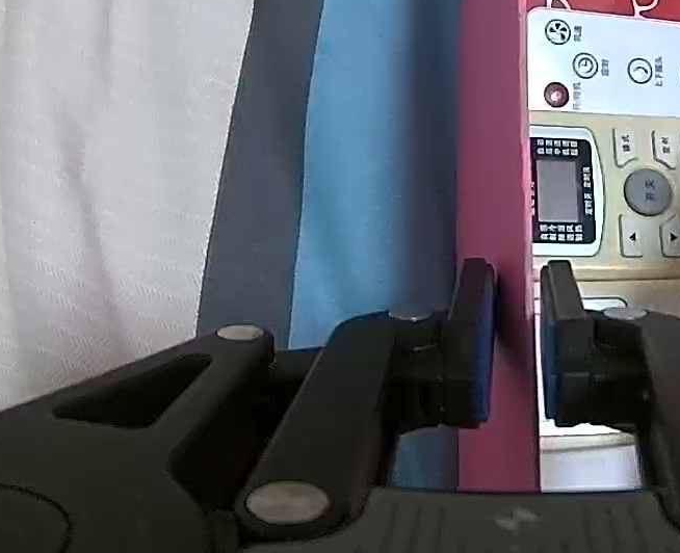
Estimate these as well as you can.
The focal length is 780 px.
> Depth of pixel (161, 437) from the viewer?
Roughly 3.1 inches
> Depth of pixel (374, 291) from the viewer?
Roughly 9.6 inches
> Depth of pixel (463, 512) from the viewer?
Roughly 2.6 inches
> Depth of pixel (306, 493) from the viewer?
Roughly 2.7 inches
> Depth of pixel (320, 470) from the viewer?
Roughly 2.8 inches
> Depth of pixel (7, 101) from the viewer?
Roughly 10.2 inches
